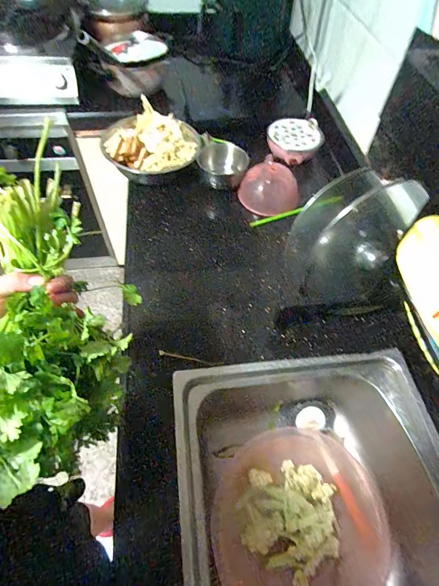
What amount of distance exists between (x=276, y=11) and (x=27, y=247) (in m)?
1.219

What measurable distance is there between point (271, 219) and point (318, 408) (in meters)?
0.443

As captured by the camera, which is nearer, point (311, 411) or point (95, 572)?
point (95, 572)

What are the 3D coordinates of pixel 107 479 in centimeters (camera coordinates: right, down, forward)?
(-38.8, 64.2, 117.2)

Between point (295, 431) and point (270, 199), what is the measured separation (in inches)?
20.13

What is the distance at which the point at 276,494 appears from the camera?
0.660 m

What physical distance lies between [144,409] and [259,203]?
522 millimetres

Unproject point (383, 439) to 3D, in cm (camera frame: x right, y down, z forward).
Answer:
(33.9, 30.3, 70.3)

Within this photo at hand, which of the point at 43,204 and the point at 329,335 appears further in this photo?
the point at 329,335

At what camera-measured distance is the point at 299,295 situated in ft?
2.137

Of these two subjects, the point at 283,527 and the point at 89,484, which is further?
the point at 89,484

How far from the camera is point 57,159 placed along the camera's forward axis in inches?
49.51

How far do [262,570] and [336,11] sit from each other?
4.172 feet

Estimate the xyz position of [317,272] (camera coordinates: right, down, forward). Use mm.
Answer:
(179, -37, 623)

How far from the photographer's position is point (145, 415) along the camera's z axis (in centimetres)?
57.3

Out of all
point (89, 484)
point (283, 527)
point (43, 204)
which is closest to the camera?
point (43, 204)

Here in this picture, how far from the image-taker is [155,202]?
844 millimetres

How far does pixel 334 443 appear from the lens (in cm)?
71.7

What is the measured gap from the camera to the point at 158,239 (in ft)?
2.659

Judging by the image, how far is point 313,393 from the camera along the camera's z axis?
2.348ft

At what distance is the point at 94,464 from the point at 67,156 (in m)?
1.110

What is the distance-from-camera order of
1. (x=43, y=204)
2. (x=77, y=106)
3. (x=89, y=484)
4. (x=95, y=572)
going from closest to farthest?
(x=43, y=204)
(x=95, y=572)
(x=77, y=106)
(x=89, y=484)

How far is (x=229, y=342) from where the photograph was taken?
654 mm
